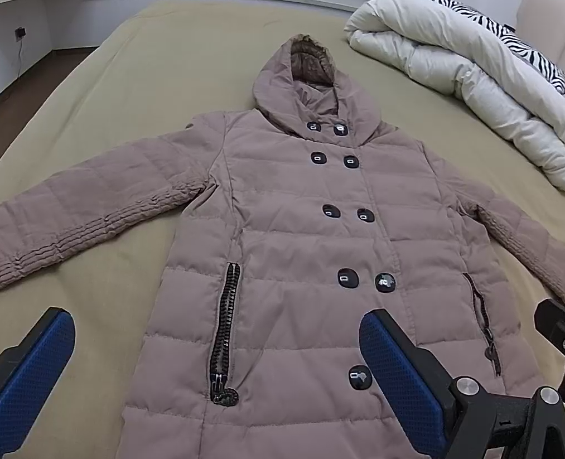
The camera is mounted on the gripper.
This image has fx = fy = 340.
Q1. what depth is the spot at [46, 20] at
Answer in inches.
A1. 68 in

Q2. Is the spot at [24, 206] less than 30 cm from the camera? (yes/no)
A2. no

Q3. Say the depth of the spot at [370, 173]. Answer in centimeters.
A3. 57 cm

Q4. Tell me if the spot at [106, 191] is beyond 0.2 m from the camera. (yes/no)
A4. yes

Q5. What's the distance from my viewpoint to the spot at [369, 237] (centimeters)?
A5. 46 cm

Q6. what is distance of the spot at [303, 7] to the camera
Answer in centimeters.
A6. 198 cm

